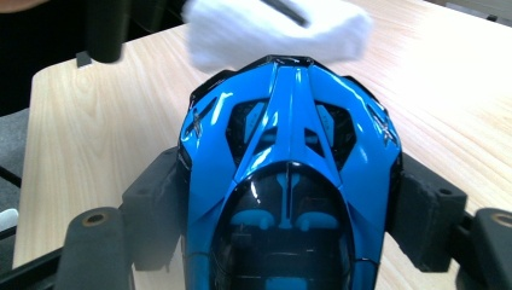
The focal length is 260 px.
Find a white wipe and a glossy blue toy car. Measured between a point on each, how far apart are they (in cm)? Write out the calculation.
White wipe: at (240, 32), depth ≈ 11.5 cm
Glossy blue toy car: at (290, 149), depth ≈ 6.8 cm
Gap in the image plane ≈ 5.3 cm
Depth gap = 11.5 − 6.8 = 4.7 cm
Straight-line distance = √(gap in the image plane² + depth gap²) = √(5.3² + 4.7²) = 7.1 cm
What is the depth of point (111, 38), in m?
0.177
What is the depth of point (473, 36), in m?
0.344
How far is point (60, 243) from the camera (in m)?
0.202
